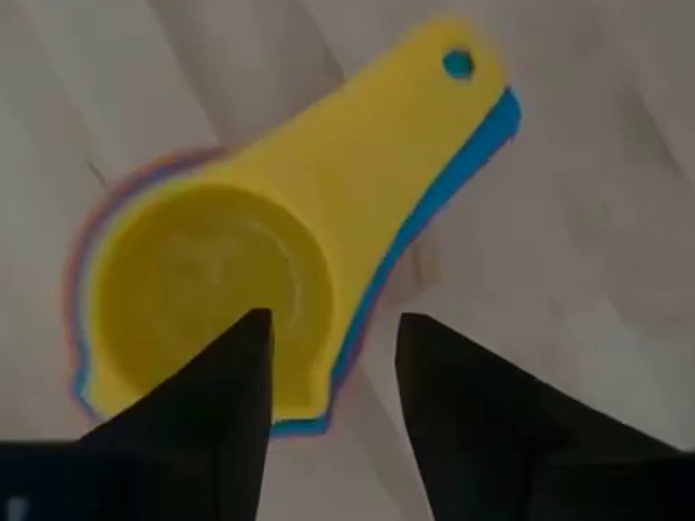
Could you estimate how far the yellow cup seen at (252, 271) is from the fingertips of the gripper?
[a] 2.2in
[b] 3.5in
[a]
